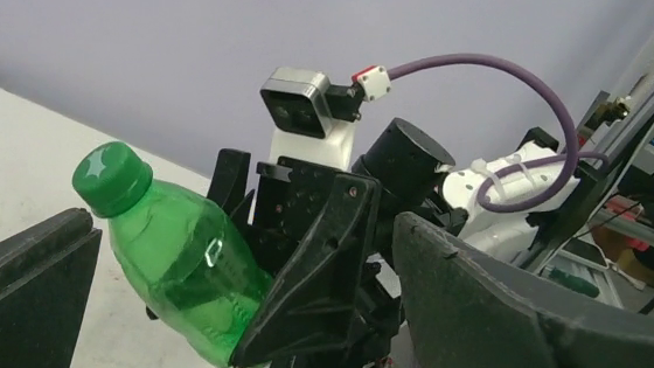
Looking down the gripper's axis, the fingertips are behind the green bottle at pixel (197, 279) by 25 mm.
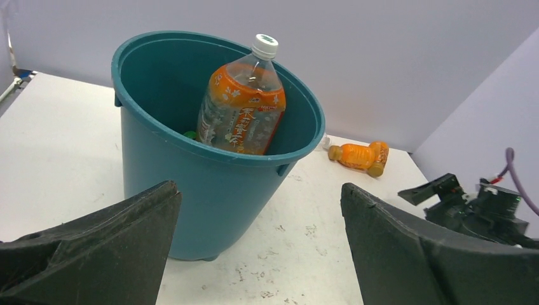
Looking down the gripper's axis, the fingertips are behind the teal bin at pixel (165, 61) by 249 mm.
